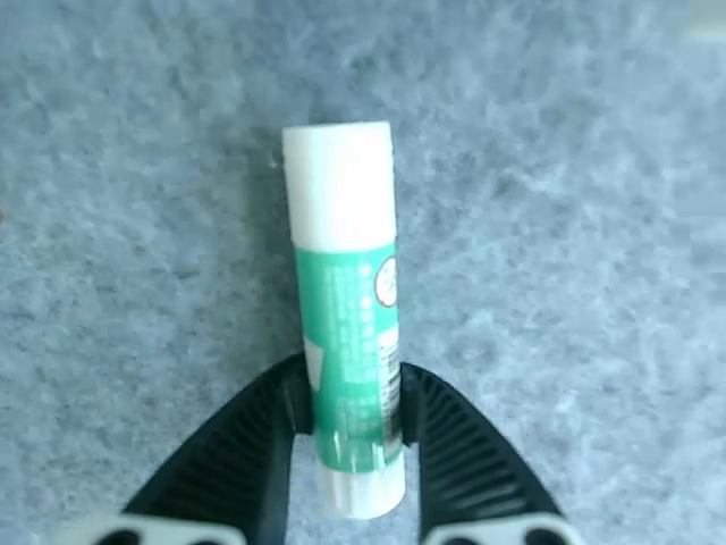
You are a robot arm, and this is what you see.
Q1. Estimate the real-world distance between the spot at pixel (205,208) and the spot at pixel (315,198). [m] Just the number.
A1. 0.033

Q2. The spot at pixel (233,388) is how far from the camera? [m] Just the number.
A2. 0.129

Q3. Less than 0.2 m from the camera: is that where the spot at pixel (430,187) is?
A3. Yes.

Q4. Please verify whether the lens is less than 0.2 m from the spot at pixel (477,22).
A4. Yes.

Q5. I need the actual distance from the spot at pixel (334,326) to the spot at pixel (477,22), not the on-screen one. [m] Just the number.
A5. 0.064

